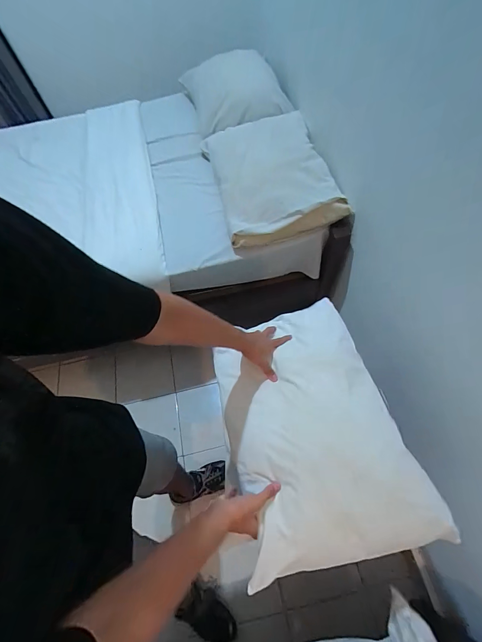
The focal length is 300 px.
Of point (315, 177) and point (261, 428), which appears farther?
point (315, 177)

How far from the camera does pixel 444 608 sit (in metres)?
0.997

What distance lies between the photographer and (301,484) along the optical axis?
619 mm

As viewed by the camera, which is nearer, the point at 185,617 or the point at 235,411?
the point at 235,411

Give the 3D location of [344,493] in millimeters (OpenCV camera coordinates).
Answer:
(199, 334, 588)

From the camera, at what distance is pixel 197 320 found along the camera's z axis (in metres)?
0.545

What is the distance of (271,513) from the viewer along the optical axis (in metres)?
0.611

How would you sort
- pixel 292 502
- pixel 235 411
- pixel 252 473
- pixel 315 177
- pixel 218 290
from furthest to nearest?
pixel 218 290 → pixel 315 177 → pixel 235 411 → pixel 252 473 → pixel 292 502

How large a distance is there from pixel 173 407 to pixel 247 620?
862 mm

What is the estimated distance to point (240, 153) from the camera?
3.629ft

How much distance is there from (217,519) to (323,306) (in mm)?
595

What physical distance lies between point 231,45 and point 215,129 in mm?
517

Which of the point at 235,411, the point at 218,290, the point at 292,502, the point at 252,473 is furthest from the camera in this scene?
the point at 218,290

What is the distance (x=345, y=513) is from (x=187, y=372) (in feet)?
4.256

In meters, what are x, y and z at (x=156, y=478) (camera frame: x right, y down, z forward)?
(-0.231, 0.431, 0.835)

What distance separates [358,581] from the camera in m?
1.140

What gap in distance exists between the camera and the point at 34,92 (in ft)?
5.579

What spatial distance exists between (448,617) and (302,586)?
480 mm

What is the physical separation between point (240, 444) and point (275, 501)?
13.6 centimetres

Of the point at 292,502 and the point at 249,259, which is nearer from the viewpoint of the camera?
the point at 292,502

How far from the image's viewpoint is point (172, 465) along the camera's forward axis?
85.4 centimetres

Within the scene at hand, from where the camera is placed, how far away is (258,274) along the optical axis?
3.933ft

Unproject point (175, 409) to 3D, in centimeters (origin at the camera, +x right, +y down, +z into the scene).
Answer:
(-31.6, 42.9, 147.6)
